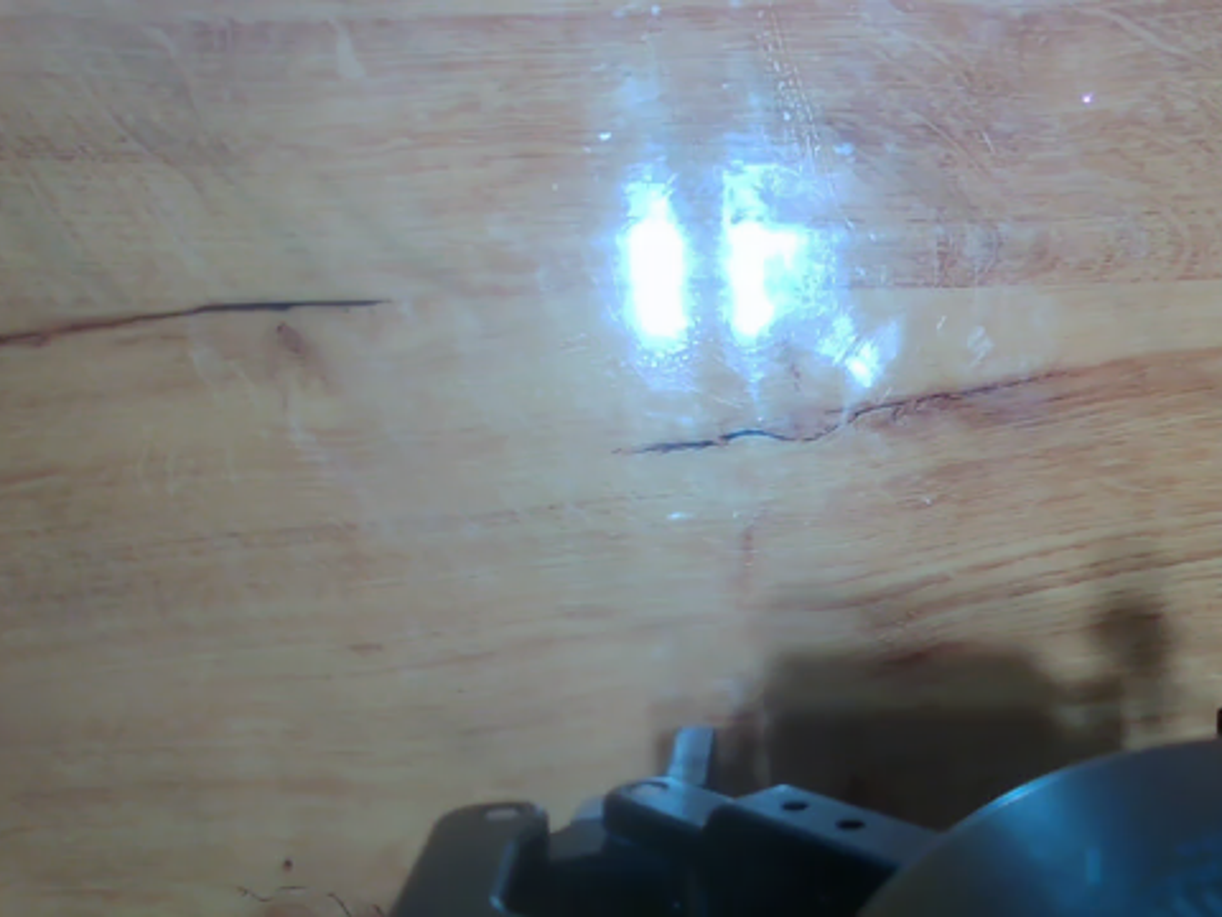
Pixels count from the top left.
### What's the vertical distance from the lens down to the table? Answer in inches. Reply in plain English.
The camera is 16.8 inches above the table.

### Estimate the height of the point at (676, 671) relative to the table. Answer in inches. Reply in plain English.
Measured up from the table, the point at (676, 671) is at 0.0 inches.

